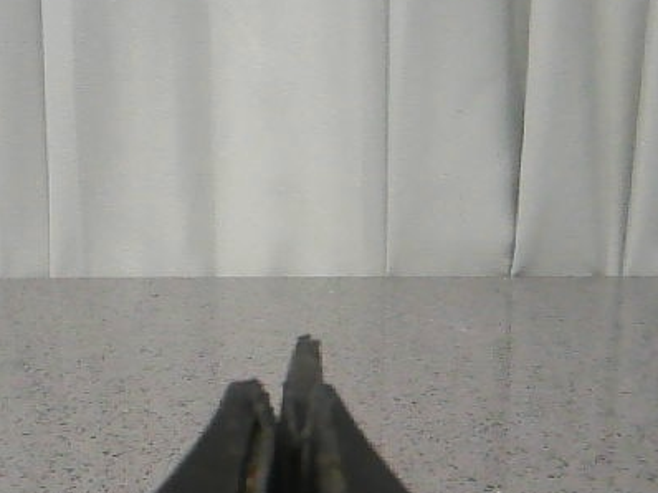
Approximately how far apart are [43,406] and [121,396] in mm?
44

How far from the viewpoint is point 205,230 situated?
75.2 centimetres

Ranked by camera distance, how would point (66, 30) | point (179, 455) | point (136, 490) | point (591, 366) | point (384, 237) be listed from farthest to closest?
point (384, 237) → point (66, 30) → point (591, 366) → point (179, 455) → point (136, 490)

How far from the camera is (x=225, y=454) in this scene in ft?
0.314

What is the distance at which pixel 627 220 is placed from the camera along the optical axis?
30.37 inches

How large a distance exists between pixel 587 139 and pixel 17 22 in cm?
51.4

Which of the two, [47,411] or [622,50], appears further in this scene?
[622,50]

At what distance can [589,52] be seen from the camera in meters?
0.730

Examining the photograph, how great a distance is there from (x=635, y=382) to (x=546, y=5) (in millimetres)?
356

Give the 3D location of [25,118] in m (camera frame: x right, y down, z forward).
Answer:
(-0.270, -0.114, 0.714)

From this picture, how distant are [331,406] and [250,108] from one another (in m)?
0.634

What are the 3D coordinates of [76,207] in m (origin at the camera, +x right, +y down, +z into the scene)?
(-0.233, -0.036, 0.739)

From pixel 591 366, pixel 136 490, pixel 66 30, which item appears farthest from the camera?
pixel 66 30

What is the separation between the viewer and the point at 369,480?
0.298 feet

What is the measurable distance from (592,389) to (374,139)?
0.324 m

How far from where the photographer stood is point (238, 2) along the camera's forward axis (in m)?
0.701

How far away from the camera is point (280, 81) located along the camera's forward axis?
2.362 ft

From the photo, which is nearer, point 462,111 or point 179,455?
point 179,455

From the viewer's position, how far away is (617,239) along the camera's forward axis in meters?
0.775

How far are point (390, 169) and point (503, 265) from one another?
0.143 metres

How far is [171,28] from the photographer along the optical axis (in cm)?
70.3

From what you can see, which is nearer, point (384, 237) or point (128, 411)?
point (128, 411)

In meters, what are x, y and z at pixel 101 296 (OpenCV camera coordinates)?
(-0.199, 0.044, 0.702)
